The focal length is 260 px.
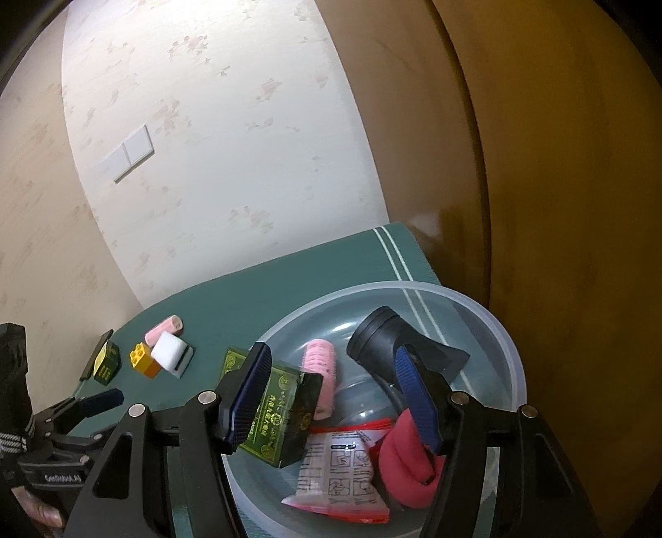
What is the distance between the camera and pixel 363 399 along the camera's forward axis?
17.8 cm

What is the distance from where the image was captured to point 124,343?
1.189ft

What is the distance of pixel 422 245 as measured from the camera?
39.0 centimetres

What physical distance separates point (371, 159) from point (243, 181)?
11.60 inches

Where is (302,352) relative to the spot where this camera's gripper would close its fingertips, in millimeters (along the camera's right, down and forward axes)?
(-29, 33, 101)

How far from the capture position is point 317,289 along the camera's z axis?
11.58 inches

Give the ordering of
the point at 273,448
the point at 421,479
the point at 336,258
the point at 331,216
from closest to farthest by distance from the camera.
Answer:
the point at 421,479
the point at 273,448
the point at 336,258
the point at 331,216

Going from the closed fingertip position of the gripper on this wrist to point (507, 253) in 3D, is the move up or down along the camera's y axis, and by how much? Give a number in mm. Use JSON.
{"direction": "up", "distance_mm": 56}

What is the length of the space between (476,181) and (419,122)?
0.354ft

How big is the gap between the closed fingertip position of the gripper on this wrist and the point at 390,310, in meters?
0.07

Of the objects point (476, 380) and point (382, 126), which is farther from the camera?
point (382, 126)

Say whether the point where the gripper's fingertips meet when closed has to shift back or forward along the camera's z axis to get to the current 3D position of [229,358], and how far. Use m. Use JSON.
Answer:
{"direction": "forward", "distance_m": 0.029}

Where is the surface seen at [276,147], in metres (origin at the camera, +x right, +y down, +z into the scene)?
(-0.124, -0.287, 0.500)

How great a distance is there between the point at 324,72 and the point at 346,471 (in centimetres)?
63.2

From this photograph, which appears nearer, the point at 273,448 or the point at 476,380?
the point at 273,448

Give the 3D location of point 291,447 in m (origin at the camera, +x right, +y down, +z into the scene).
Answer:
(-0.024, 0.102, 0.128)

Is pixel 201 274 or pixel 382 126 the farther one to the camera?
pixel 201 274

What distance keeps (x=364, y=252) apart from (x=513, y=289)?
0.601ft

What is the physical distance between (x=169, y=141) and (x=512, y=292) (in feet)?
2.29

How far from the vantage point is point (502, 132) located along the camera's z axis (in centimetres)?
11.8

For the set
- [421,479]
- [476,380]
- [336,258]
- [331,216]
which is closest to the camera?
[421,479]

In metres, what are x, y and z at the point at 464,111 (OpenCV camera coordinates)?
(0.101, -0.128, 0.147)

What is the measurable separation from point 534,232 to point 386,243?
197 mm

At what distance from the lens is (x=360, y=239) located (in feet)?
1.10

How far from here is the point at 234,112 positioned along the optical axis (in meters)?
0.45

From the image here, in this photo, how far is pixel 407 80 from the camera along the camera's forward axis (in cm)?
20.5

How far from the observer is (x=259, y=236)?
598mm
